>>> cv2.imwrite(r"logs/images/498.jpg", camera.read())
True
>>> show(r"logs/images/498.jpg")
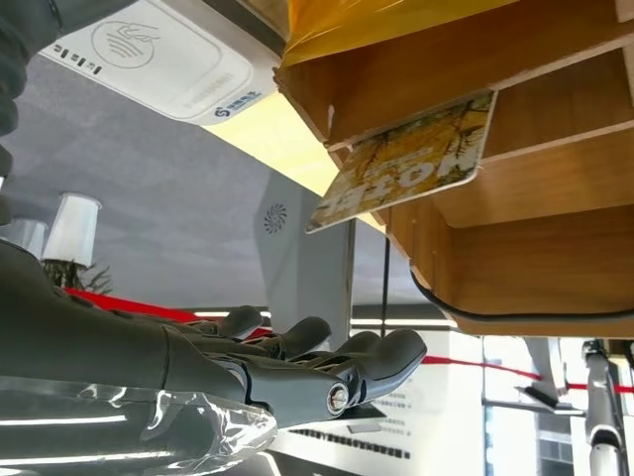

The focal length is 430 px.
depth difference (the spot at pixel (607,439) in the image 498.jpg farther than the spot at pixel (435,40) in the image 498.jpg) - 138.9 centimetres
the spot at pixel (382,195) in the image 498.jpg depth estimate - 12.1 centimetres
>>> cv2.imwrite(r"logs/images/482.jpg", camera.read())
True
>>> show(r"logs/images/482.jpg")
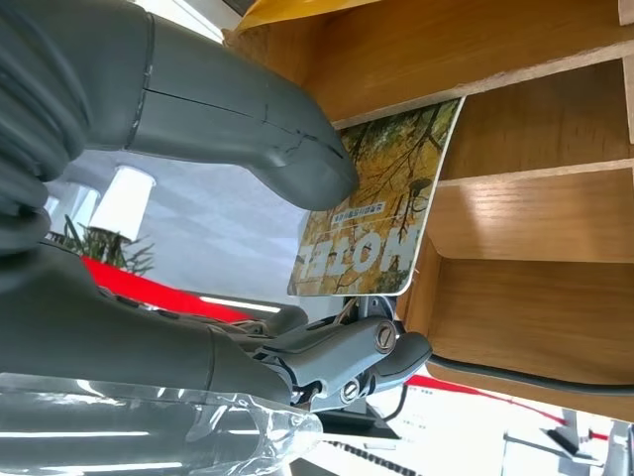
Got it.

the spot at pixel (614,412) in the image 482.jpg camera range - 17.5 centimetres
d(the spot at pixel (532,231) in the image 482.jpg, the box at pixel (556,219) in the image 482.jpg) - 1.5 centimetres
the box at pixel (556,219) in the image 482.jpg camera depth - 19.2 centimetres
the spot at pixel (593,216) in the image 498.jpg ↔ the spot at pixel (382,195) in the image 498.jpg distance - 15.6 centimetres
